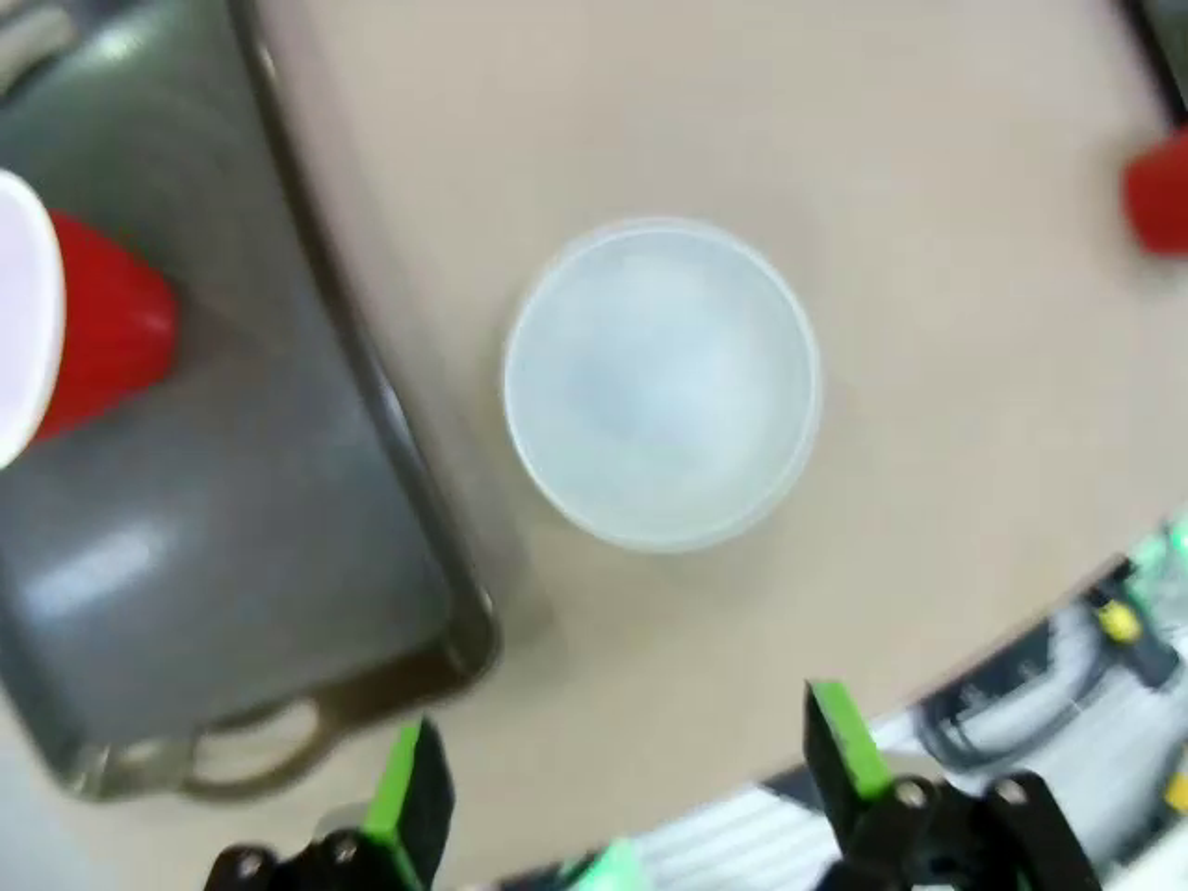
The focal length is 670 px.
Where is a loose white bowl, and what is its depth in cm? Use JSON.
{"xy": [659, 381], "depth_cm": 25.6}
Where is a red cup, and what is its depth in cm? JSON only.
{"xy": [112, 331], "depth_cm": 18.6}
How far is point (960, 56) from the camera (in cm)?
25.7
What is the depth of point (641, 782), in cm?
31.4
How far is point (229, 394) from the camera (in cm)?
25.5
